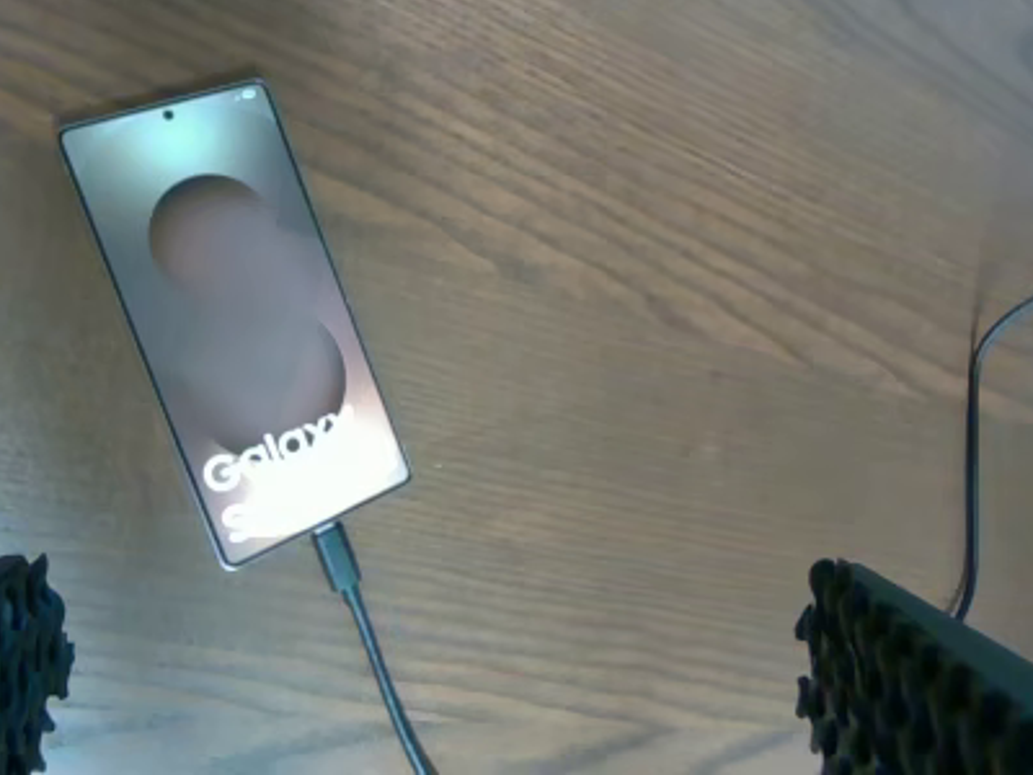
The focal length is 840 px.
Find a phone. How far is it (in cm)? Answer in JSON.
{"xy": [179, 164], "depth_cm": 29.7}
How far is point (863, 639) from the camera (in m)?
0.086
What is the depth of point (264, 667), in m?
0.300
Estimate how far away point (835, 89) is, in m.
0.476
